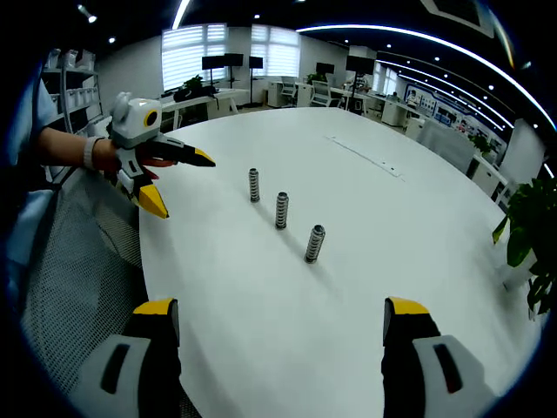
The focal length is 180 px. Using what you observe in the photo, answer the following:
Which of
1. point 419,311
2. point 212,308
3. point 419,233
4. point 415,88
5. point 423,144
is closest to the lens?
point 419,311

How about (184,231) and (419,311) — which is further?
(184,231)

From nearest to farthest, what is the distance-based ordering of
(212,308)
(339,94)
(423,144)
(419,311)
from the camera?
(419,311) < (212,308) < (423,144) < (339,94)

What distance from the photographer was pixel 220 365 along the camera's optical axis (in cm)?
13.3

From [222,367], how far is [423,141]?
1.473 metres

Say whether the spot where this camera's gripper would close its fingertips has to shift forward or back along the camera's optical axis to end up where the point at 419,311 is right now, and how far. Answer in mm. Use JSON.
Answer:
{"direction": "back", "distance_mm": 55}

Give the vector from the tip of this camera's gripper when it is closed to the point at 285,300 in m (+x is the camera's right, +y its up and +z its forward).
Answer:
(-0.001, -0.036, 0.069)

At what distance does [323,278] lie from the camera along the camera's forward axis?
217 mm

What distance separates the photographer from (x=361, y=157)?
0.482 m

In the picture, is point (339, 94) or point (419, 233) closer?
point (419, 233)

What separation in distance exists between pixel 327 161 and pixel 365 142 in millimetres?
273

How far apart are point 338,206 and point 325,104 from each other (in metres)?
3.465

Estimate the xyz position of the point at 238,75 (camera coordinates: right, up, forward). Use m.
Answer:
(-1.047, 3.341, 3.352)

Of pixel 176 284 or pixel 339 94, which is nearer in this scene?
pixel 176 284

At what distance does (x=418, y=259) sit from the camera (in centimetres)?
23.5

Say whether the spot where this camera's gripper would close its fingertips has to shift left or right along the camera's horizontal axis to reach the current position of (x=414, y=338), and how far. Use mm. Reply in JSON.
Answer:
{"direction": "right", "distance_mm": 59}

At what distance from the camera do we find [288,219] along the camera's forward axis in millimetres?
290

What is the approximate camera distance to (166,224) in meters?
0.266

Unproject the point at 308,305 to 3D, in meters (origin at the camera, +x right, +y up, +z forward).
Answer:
(0.030, -0.102, 0.191)

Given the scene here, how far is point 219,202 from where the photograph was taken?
31.2cm

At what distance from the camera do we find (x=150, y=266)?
20.7cm

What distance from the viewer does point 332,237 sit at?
0.266 metres

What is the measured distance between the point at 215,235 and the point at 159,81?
14.299 ft

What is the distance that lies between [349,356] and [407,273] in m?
0.152

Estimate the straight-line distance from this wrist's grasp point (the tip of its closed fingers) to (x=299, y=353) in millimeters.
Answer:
84

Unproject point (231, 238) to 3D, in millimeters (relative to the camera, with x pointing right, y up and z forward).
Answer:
(-73, -33, 257)

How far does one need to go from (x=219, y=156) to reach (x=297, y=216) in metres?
0.284
